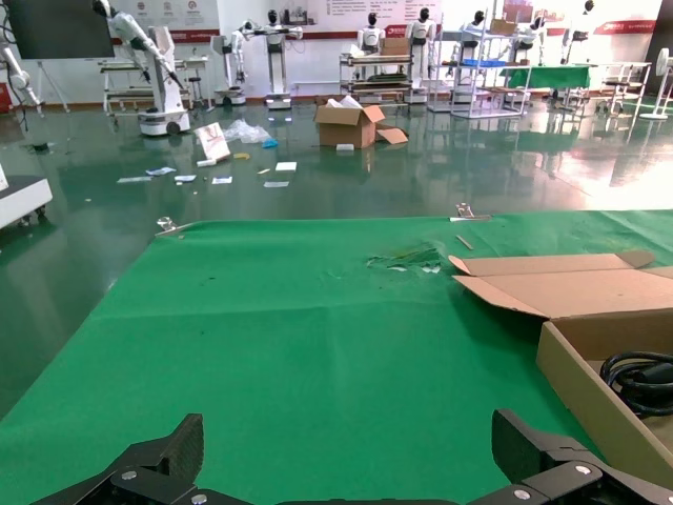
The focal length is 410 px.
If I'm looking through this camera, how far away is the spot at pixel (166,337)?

0.470 metres

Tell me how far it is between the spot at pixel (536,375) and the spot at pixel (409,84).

5.148 metres

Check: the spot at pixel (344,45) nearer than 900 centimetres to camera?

yes

